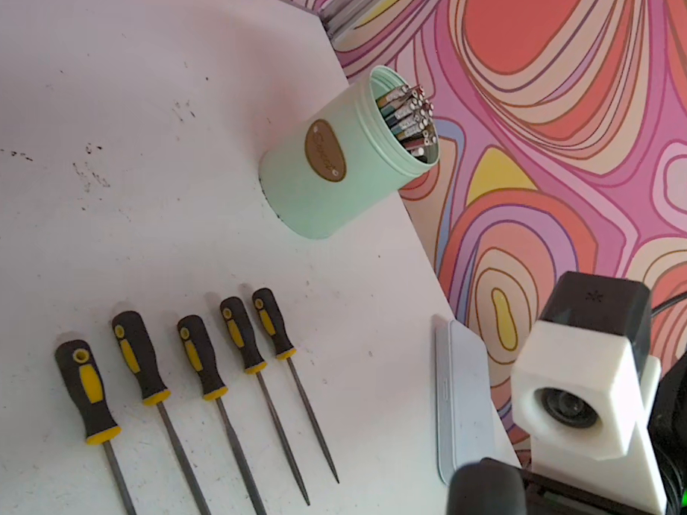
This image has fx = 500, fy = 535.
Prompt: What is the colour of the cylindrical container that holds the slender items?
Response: Mint green

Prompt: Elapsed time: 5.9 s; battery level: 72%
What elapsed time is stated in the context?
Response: 5.9 s

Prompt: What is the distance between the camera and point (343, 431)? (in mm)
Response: 488 millimetres

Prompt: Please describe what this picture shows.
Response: Five hand tools with black and yellow handles lie in a row on a white surface near a cylindrical container holding slender items, with a colourful swirling pattern and a white camera-like device to the right.

